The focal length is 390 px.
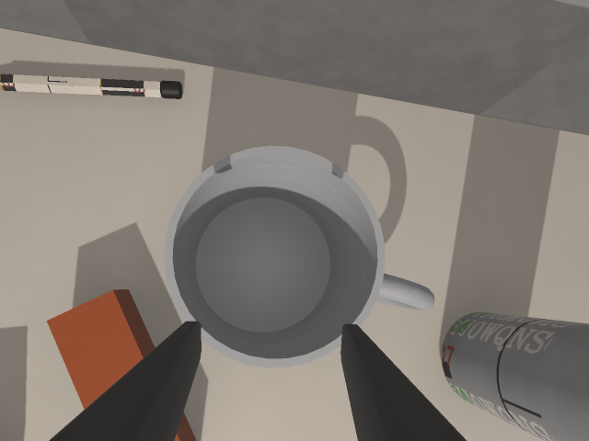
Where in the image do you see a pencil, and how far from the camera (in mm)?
(91, 85), 214 mm

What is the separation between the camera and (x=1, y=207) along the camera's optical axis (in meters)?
0.206

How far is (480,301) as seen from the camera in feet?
0.775

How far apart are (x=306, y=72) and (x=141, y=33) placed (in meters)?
0.331

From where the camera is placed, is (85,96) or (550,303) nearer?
(85,96)

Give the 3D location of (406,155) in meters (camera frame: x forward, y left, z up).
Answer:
(0.245, -0.071, 0.041)

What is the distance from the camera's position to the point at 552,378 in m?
0.145

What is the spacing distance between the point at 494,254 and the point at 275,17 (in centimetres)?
58.0

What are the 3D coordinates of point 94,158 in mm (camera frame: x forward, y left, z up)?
(217, 112, 35)

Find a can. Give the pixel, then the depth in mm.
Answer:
(523, 371), 160 mm

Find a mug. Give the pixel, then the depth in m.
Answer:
[279, 257], 0.219 m

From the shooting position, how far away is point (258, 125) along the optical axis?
234 millimetres

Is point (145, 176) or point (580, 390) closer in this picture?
point (580, 390)

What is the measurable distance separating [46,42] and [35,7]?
87.5 centimetres

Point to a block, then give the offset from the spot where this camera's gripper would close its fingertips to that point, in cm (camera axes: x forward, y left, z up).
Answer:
(104, 345), offset (7.7, 8.1, -2.7)

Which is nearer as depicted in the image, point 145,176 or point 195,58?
point 145,176

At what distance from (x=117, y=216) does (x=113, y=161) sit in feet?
0.105

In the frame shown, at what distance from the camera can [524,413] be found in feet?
0.528

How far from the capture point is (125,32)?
749 millimetres

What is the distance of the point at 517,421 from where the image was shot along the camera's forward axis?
0.556 ft

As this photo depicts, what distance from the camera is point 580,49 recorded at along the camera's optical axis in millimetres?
1079
